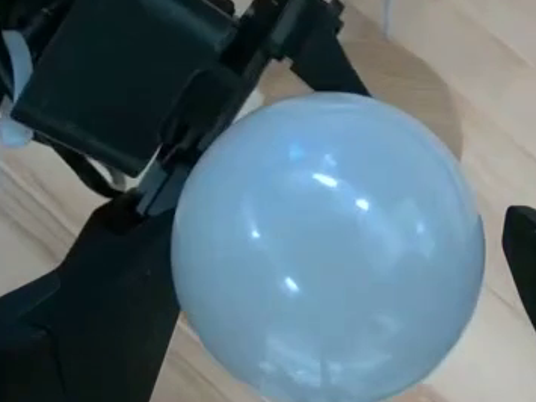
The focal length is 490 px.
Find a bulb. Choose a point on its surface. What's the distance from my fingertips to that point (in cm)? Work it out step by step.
Where the fingertips would meet: at (365, 232), depth ≈ 10.9 cm
Bulb: at (328, 236), depth ≈ 8.6 cm
Forward = object depth - fingertip depth = 8.6 - 10.9 = -2.3 cm
Right of the fingertips ≈ -0.9 cm
Down from the fingertips ≈ -0.3 cm
Total distance = √(forward² + right² + down²) = √((-2.3)² + (-0.9)² + (-0.3)²) = 2.5 cm
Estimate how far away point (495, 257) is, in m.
0.366
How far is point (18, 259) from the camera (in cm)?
42.0
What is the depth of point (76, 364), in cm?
6.4
